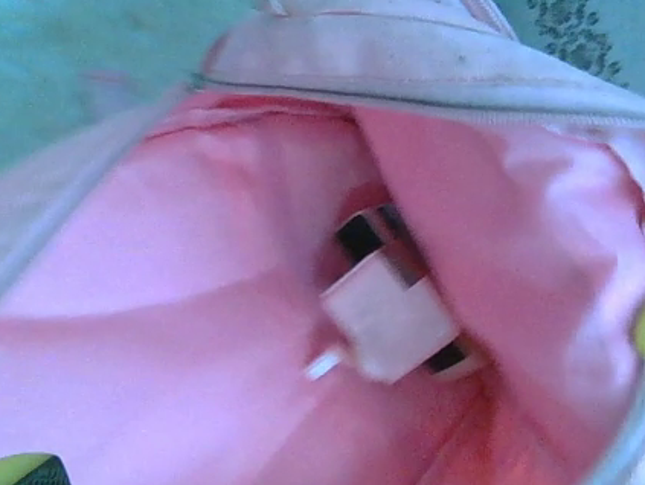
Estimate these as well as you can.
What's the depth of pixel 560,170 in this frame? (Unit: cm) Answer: Roughly 18.7 cm.
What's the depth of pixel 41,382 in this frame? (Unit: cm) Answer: Roughly 28.8 cm.
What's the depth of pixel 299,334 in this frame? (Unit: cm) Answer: Roughly 35.6 cm.
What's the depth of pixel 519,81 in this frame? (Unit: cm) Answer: Roughly 17.7 cm.
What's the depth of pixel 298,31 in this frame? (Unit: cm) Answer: Roughly 21.8 cm.
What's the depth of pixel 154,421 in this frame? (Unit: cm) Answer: Roughly 30.7 cm.
